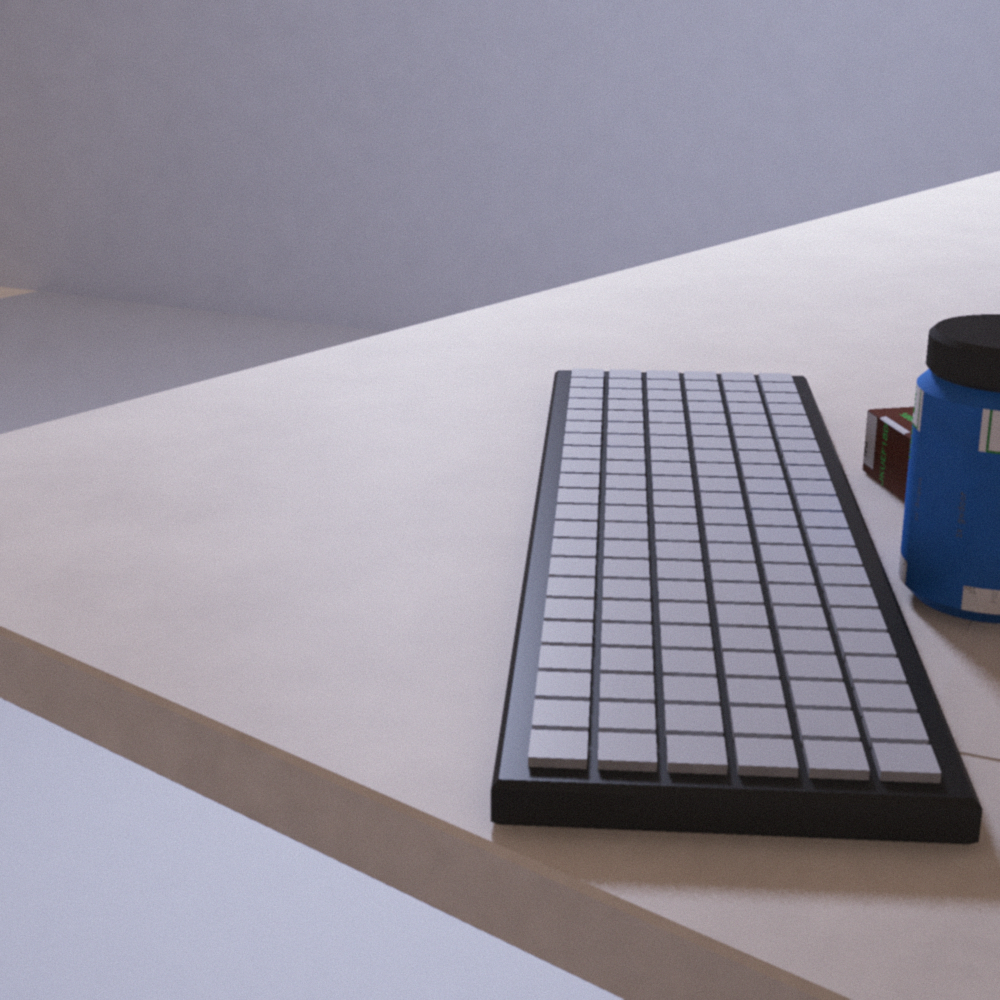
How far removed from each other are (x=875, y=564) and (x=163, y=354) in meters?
4.19

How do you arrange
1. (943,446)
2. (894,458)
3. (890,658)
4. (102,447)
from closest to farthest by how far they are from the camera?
(890,658), (943,446), (894,458), (102,447)

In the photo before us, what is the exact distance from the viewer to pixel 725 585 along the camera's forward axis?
0.56 m

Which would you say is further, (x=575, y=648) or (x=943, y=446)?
(x=943, y=446)

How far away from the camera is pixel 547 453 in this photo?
0.71 m

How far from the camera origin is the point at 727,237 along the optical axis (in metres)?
4.35

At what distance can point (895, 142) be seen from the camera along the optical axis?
409.3 centimetres

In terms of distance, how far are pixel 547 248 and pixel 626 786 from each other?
4220 millimetres

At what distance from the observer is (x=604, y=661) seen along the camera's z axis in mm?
499

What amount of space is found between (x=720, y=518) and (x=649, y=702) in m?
0.16

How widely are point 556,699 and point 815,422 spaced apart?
0.32m

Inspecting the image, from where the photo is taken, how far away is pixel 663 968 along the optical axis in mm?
402

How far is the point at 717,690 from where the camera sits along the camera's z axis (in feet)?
1.58

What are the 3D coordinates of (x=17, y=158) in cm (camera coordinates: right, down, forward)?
(-156.8, -111.0, 526.1)

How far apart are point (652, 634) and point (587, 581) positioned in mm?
42

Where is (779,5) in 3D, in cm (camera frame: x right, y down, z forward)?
(71.0, -125.5, 411.0)

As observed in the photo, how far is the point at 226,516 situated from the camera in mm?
670

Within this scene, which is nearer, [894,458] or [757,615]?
[757,615]

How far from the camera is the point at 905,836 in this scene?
43.1cm

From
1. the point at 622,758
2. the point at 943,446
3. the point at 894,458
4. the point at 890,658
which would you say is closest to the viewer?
the point at 622,758

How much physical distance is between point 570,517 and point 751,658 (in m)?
0.14

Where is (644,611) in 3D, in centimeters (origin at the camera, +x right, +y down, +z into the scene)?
(4.8, 3.7, 53.6)
